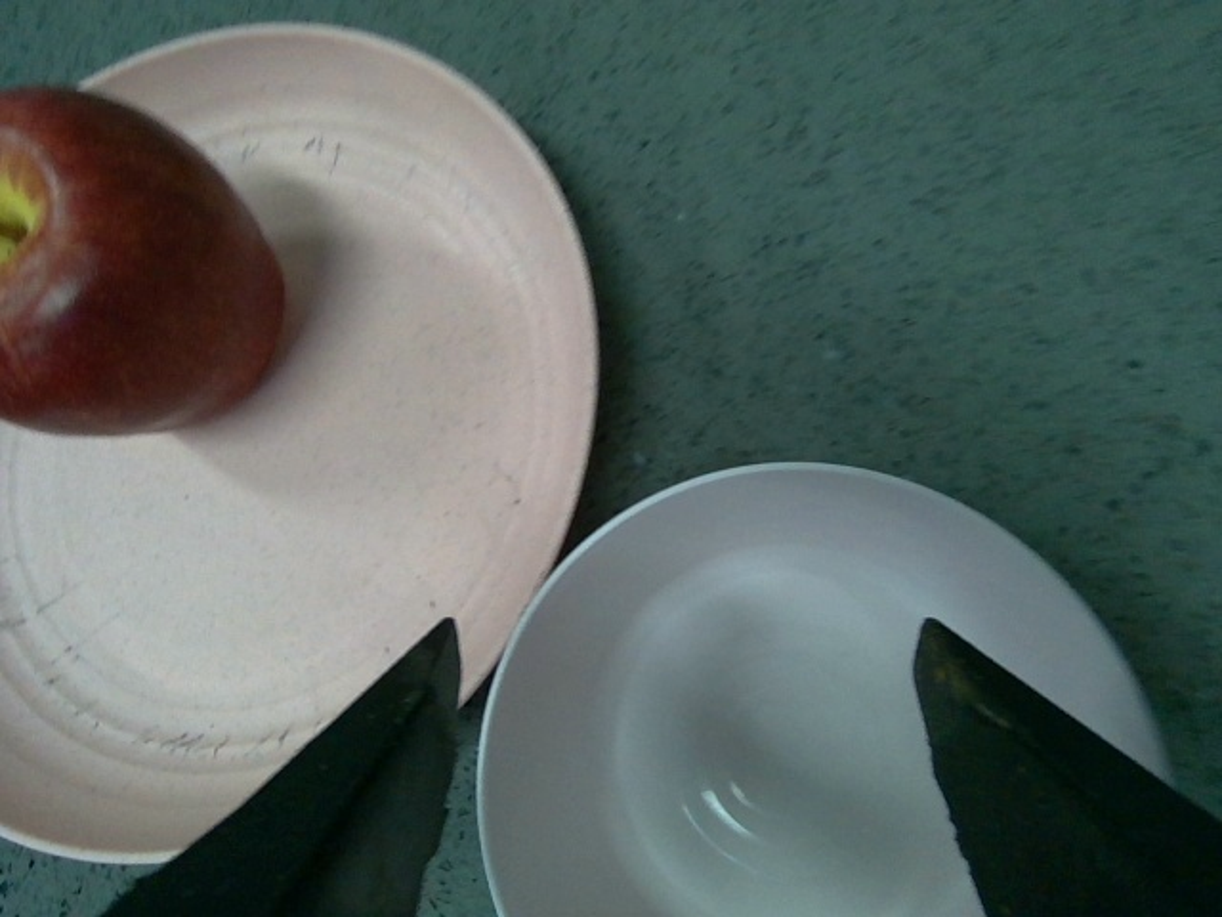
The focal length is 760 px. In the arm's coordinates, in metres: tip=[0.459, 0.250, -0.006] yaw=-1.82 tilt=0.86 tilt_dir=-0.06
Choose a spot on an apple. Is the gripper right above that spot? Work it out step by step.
Apple: at (125, 268)
Where the gripper would land: (718, 674)
Offset right in the picture ≈ -0.117 m
Offset up in the picture ≈ 0.079 m
Picture right, in the arm's axes = (cos(yaw), sin(yaw)) = (cos(-1.82), sin(-1.82)) = (-0.247, -0.969)
Picture up, in the arm's axes = (-sin(yaw), cos(yaw)) = (0.969, -0.247)
Move = offset right × picture right + offset up × picture up = -0.117 × (-0.247, -0.969) + 0.079 × (0.969, -0.247) = (0.105, 0.094) m
Goal = tip + move = (0.459, 0.250) + (0.105, 0.094) = (0.564, 0.344) m
Length of the move = √(0.105² + 0.094²) = 0.141 m
Lined up (within 0.02 m)? 0.141 ≥ 0.02, so no
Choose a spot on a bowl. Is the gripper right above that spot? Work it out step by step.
Bowl: at (764, 709)
Where the gripper would land: (718, 674)
Offset right in the picture ≈ 0.010 m
Offset up in the picture ≈ -0.009 m
Picture right, in the arm's axes = (cos(yaw), sin(yaw)) = (cos(-1.82), sin(-1.82)) = (-0.247, -0.969)
Picture up, in the arm's axes = (-sin(yaw), cos(yaw)) = (0.969, -0.247)
Move = offset right × picture right + offset up × picture up = 0.010 × (-0.247, -0.969) + (-0.009) × (0.969, -0.247) = (-0.011, -0.007) m
Goal = tip + move = (0.459, 0.250) + (-0.011, -0.007) = (0.448, 0.243) m
Length of the move = √((-0.011)² + (-0.007)²) = 0.013 m
Lined up (within 0.02 m)? 0.013 < 0.02, so yes
